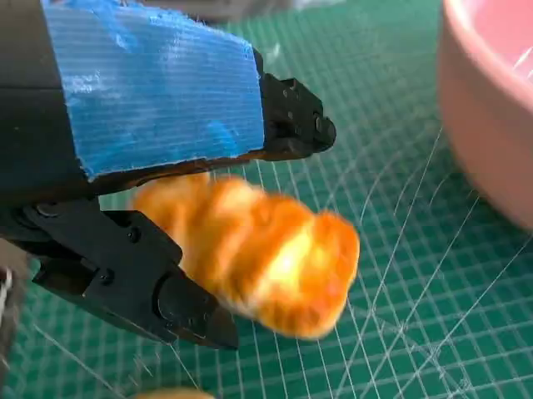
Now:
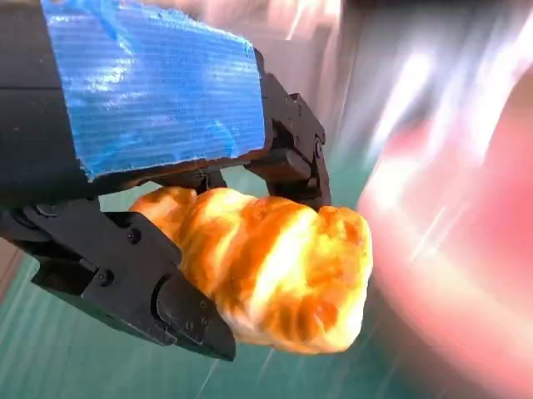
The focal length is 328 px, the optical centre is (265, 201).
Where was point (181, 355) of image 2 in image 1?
hidden
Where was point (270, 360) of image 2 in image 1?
hidden
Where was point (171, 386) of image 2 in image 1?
hidden
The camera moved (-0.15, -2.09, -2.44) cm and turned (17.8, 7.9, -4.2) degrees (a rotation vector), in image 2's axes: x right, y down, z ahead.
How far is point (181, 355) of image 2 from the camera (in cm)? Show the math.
Match in image 1: hidden, so can't triangulate
Estimated depth ≈ 19.4 cm
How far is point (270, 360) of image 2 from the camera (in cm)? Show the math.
Match in image 1: hidden, so can't triangulate
Estimated depth ≈ 19.3 cm
